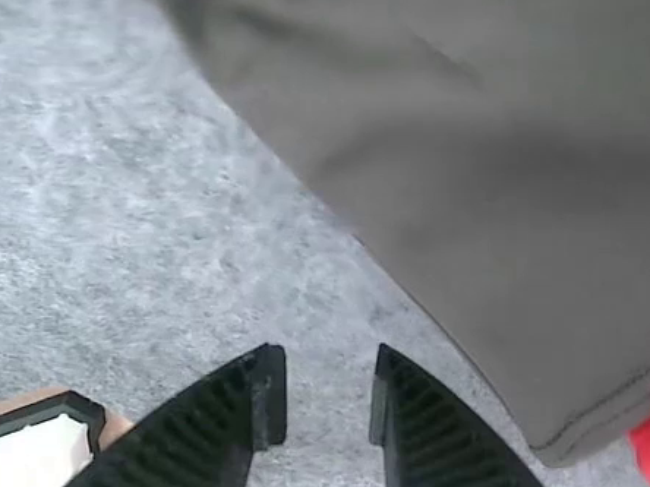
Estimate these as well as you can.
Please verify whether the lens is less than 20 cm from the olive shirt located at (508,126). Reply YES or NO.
YES.
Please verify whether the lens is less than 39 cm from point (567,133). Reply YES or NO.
YES.
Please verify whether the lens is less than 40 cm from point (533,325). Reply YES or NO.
YES.
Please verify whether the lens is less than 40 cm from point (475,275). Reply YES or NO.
YES.
